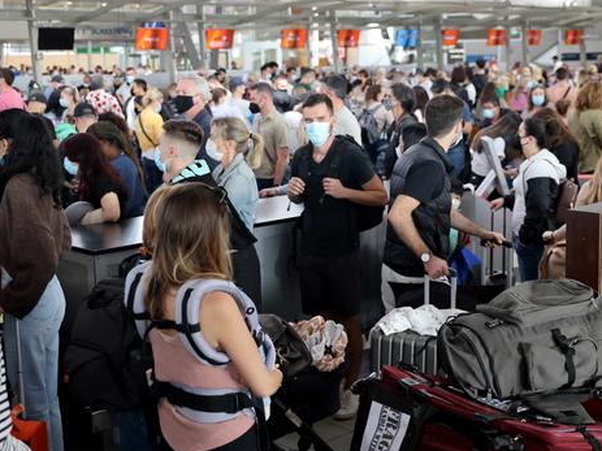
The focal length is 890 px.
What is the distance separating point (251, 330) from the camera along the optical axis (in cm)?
255

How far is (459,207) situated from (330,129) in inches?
74.2

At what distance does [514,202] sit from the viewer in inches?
235

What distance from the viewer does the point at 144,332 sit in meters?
2.75

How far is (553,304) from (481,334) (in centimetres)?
28

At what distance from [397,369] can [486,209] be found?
374 centimetres

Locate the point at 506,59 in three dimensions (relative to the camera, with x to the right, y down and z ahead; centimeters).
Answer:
(664, -538, 2912)

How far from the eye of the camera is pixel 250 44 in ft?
101

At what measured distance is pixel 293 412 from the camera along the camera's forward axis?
339 centimetres

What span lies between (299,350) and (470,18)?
87.4ft

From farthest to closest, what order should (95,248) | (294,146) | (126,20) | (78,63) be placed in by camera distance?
(78,63)
(126,20)
(294,146)
(95,248)

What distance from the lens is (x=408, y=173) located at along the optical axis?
437 centimetres

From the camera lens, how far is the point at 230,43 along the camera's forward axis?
22.1 m

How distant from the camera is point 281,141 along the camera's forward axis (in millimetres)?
7858

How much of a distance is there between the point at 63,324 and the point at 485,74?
13.9 meters

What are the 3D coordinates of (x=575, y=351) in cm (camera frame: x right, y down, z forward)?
(84, 38, 275)

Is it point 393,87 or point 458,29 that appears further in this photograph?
point 458,29

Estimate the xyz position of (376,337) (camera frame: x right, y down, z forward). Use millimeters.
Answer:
(314, 466, 3738)

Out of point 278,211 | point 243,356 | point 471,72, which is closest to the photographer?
point 243,356

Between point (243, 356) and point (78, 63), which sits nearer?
point (243, 356)

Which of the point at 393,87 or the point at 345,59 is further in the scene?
the point at 345,59

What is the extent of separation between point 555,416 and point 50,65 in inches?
1206

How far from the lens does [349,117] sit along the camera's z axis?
7.29 meters
